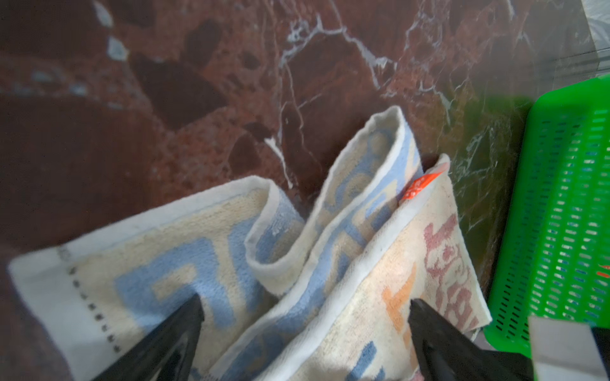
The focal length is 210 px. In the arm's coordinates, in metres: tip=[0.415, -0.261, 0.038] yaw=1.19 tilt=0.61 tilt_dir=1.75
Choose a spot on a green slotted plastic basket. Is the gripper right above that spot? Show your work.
Green slotted plastic basket: at (551, 278)
Going straight down, the gripper lands at: (295, 304)
Error right in the picture ≈ 0.283 m
Error up in the picture ≈ -0.056 m (measured in the arm's xy plane; from this camera angle, the point appears above the landing spot)
Picture right, in the arm's axes = (cos(yaw), sin(yaw)) = (cos(1.19), sin(1.19)) = (0.372, 0.928)
Picture up, in the arm's axes = (-sin(yaw), cos(yaw)) = (-0.928, 0.372)
Move = error right · picture right + error up · picture up = 0.283 · (0.372, 0.928) + (-0.056) · (-0.928, 0.372) = (0.157, 0.242) m
New position = tip + move = (0.415, -0.261) + (0.157, 0.242) = (0.572, -0.019) m
Length of the move = √(0.157² + 0.242²) = 0.288 m
Lined up (within 0.02 m)? 0.288 ≥ 0.02, so no
